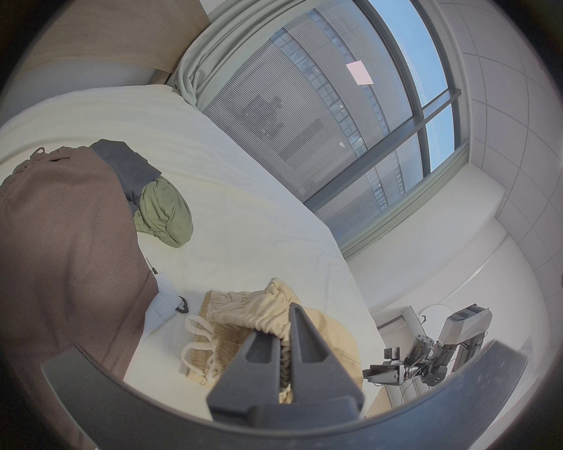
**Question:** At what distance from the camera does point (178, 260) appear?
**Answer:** Depth: 225 mm.

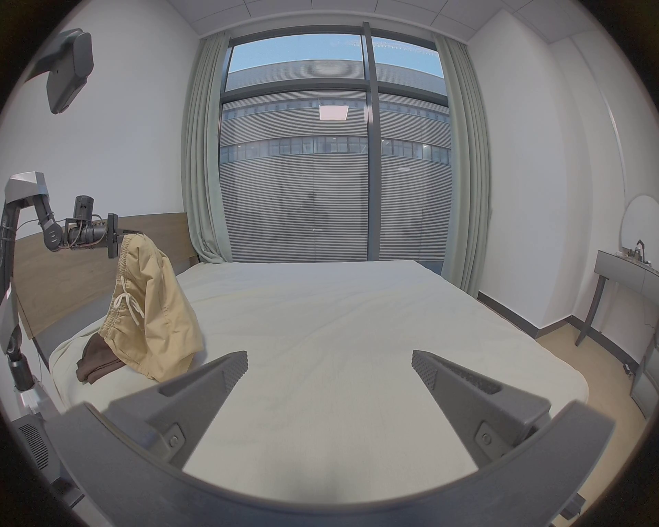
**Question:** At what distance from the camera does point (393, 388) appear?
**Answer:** Depth: 356 mm.

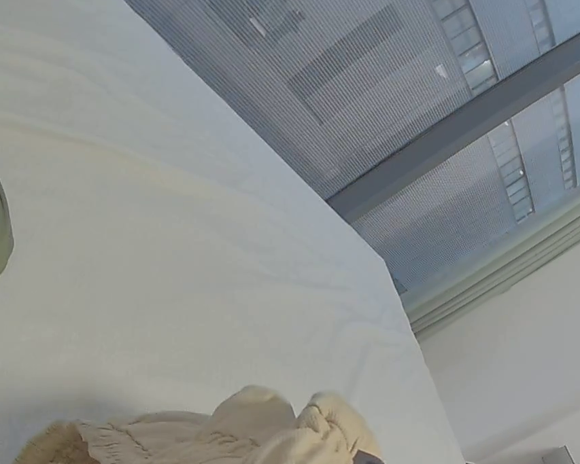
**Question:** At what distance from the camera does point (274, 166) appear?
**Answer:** Depth: 1127 mm.

